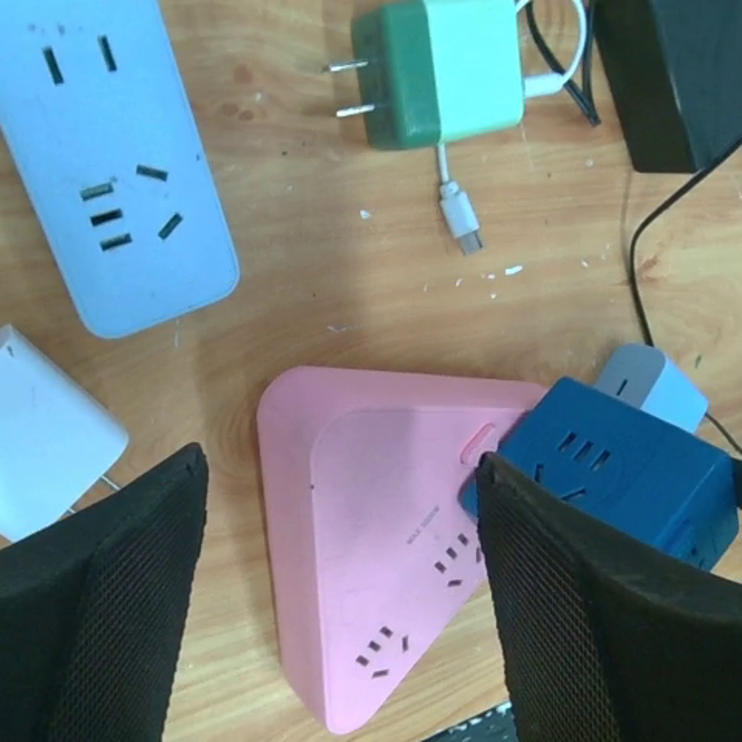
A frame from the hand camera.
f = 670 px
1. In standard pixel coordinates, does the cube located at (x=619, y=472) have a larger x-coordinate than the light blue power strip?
Yes
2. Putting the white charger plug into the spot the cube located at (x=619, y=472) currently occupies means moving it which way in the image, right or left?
Right
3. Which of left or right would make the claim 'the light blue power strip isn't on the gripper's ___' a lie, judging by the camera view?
Left
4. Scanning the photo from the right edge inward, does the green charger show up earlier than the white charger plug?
Yes
